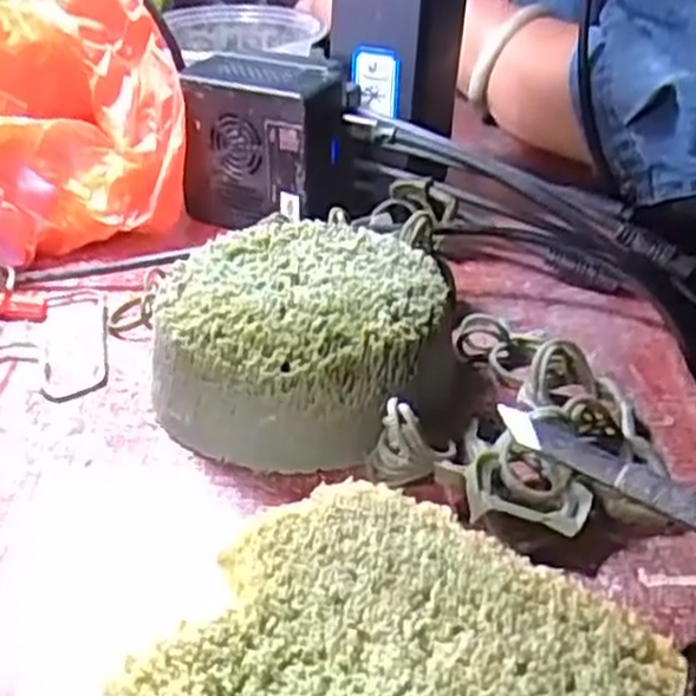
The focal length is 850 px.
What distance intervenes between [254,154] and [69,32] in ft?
0.333

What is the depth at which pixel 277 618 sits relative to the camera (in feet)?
0.582

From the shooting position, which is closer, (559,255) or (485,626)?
(485,626)

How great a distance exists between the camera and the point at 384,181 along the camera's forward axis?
428 millimetres

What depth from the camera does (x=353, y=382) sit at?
0.271m

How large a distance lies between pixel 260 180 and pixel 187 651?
0.285 metres

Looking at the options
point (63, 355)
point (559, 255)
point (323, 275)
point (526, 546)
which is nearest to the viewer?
point (526, 546)

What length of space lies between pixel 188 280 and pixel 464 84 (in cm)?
33.8

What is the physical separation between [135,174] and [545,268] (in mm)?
195

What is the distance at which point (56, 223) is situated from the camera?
413mm

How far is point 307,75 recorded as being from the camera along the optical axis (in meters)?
0.387

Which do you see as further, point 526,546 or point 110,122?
point 110,122

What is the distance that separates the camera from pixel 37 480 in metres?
0.275

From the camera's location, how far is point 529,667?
16.9cm

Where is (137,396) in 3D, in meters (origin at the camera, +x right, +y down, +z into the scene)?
(-0.080, 0.018, 0.318)

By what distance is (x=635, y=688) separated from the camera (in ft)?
0.546

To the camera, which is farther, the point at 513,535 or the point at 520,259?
the point at 520,259

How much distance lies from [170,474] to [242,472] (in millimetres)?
27

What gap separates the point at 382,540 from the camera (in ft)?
0.648

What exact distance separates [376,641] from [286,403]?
4.28 inches

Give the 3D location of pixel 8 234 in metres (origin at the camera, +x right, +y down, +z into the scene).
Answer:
(-0.156, -0.052, 0.386)

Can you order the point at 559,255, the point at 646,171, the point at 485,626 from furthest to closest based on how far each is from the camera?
the point at 646,171 > the point at 559,255 > the point at 485,626

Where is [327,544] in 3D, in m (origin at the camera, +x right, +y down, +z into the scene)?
(-0.005, 0.046, 0.196)
